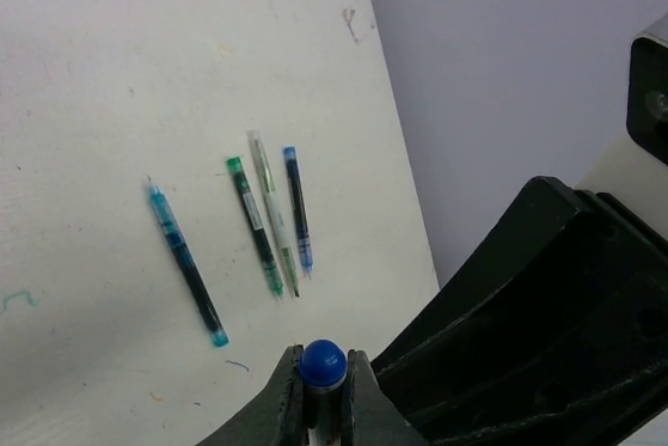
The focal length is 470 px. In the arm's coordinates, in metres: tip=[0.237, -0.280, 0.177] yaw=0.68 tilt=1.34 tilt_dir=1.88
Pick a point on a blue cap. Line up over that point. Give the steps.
Blue cap: pixel (324, 361)
Going straight down, the gripper lands at: (58, 377)
Offset right in the image ≈ -0.031 m, after correcting for the viewing angle (in raw pixels, the point is right of the landing spot)
Offset up in the image ≈ -0.007 m, after correcting for the viewing angle (in raw pixels, the point is above the landing spot)
Image right, in the arm's axes = (cos(yaw), sin(yaw)) = (cos(0.68), sin(0.68)) = (0.778, 0.629)
Image up, in the arm's axes = (-sin(yaw), cos(yaw)) = (-0.629, 0.778)
Move = offset right × image right + offset up × image up = -0.031 × (0.778, 0.629) + (-0.007) × (-0.629, 0.778) = (-0.020, -0.025) m
Target = tip + move = (0.237, -0.280) + (-0.020, -0.025) = (0.217, -0.305) m
Distance to move = √((-0.020)² + (-0.025)²) = 0.032 m
Lined up already (within 0.02 m)? 0.032 ≥ 0.02, so no
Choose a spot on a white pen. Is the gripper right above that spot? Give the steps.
White pen: pixel (255, 141)
Going straight down, the gripper lands at: (58, 377)
Offset right in the image ≈ 0.119 m
Offset up in the image ≈ 0.205 m
Image right, in the arm's axes = (cos(yaw), sin(yaw)) = (cos(0.68), sin(0.68)) = (0.778, 0.629)
Image up, in the arm's axes = (-sin(yaw), cos(yaw)) = (-0.629, 0.778)
Move = offset right × image right + offset up × image up = 0.119 × (0.778, 0.629) + 0.205 × (-0.629, 0.778) = (-0.036, 0.234) m
Target = tip + move = (0.237, -0.280) + (-0.036, 0.234) = (0.201, -0.046) m
Distance to move = √((-0.036)² + 0.234²) = 0.237 m
Lined up (within 0.02 m)? 0.237 ≥ 0.02, so no
